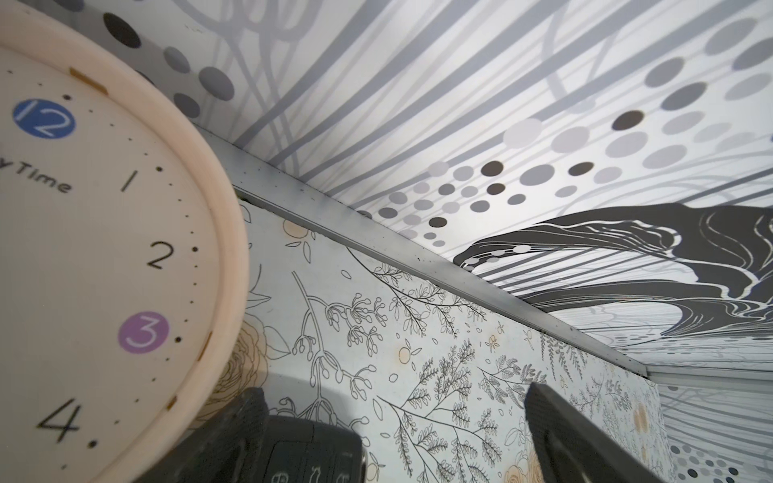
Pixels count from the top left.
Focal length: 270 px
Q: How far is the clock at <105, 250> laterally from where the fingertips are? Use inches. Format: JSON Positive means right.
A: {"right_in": -3.2}
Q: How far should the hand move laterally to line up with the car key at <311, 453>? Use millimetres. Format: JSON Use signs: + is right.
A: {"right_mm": -31}
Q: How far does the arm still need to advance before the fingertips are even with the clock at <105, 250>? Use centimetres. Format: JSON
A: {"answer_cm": 0.6}
